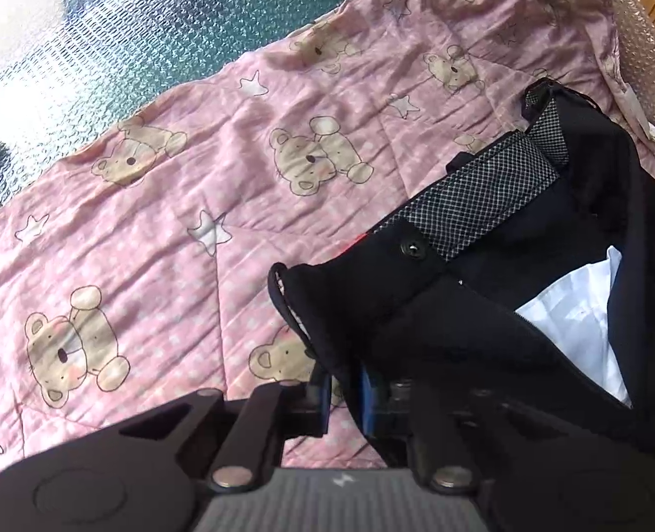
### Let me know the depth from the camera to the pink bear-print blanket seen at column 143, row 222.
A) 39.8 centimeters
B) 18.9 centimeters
B)

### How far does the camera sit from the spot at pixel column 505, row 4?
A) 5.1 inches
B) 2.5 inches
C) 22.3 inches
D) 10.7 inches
D)

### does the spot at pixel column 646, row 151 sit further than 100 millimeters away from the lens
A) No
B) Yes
B)

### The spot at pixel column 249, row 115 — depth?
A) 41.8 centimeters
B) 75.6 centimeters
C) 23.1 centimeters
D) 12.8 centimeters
C)

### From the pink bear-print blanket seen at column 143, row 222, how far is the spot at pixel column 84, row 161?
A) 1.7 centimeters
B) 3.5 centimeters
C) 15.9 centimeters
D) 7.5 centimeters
D)

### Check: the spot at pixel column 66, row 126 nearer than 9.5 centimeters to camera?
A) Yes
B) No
B)

